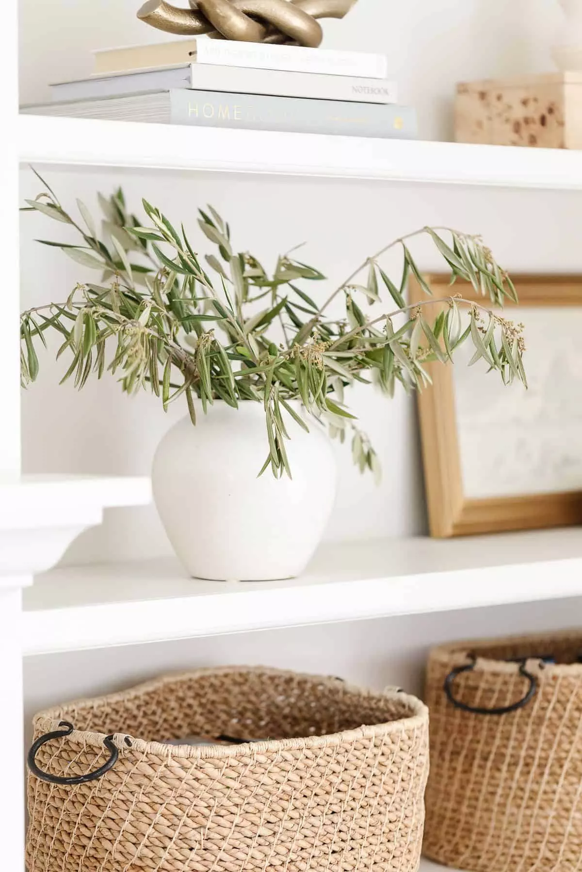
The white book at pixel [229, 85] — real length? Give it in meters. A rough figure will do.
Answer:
0.3 m.
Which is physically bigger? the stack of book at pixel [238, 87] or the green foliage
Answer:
The green foliage.
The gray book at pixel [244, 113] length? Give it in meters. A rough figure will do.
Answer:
0.3 m.
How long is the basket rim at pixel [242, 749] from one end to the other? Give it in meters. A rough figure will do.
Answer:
0.3 m.
